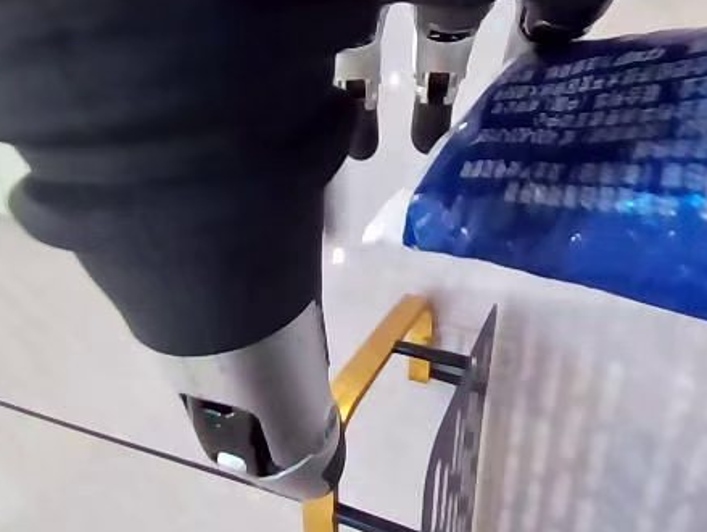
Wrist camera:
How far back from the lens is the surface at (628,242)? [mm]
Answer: The surface at (628,242) sits about 77 mm away.
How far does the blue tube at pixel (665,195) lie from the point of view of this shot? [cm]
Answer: Estimated at 7.2 cm.
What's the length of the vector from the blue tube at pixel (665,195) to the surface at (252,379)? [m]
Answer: I get 0.066 m.
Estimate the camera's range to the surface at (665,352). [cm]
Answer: 24.3 cm or so.
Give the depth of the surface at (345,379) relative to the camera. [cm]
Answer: I'd estimate 24.7 cm.
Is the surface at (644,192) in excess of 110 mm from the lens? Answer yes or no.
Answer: No
